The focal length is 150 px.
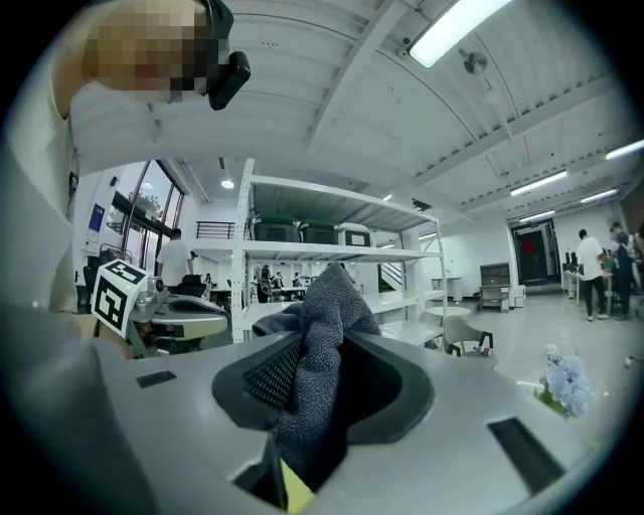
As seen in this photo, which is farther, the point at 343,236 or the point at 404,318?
the point at 404,318

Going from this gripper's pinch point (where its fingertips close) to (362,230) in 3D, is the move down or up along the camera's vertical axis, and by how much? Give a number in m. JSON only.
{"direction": "up", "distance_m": 0.276}

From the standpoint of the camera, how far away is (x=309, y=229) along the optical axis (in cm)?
105.8

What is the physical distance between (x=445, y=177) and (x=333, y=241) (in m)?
2.324

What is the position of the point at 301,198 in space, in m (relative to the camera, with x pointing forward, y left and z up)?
(1.102, 0.165, 0.446)

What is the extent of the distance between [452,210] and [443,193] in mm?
535

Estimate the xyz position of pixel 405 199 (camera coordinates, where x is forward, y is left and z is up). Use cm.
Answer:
(213.9, -128.4, 91.0)

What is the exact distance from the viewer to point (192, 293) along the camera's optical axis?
68.00 inches

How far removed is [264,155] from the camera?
150.2 cm

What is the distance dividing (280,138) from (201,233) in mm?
6589

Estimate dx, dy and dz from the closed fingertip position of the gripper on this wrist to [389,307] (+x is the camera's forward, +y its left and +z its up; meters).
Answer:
(0.966, -0.514, -0.326)

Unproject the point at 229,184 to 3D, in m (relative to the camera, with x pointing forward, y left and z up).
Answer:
(5.125, 3.679, 2.884)

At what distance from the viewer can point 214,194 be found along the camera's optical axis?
565.8cm

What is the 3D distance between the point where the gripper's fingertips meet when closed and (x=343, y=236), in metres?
1.101

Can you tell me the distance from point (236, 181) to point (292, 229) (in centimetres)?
571.4

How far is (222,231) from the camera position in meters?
6.112

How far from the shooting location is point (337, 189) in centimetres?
103.6

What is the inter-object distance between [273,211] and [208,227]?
21.753ft

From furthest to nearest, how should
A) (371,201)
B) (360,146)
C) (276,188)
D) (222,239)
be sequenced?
1. (222,239)
2. (360,146)
3. (371,201)
4. (276,188)

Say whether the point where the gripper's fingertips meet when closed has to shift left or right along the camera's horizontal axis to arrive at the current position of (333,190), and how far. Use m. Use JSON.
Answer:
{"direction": "right", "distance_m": 0.080}

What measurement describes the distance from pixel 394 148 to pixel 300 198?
1640 millimetres

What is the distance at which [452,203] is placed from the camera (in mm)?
2787

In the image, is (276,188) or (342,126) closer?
(276,188)

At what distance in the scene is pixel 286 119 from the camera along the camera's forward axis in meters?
1.273

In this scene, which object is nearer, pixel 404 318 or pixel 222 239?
pixel 404 318

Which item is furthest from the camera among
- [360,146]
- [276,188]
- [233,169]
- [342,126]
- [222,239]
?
[222,239]

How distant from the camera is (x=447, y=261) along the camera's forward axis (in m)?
4.135
